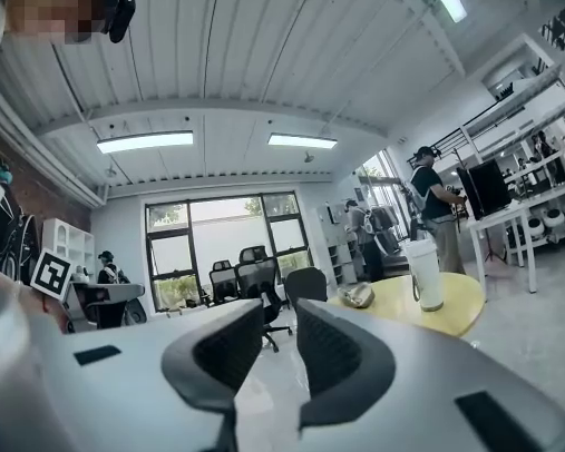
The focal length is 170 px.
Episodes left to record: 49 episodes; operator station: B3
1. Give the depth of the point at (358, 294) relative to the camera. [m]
~0.6 metres
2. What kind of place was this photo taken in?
It was taken indoors, in a bright workspace with a white ceiling and large windows.
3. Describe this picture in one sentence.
A wide-angle view past two dark gripper jaws shows a bright room with office chairs, a few people, and a white cup on a round yellow table.
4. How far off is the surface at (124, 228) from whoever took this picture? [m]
~2.5 metres
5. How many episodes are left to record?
There are 49 episodes left to record.
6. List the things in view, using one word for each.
Gripper, chairs, table, cup, windows, lights, people, shelves
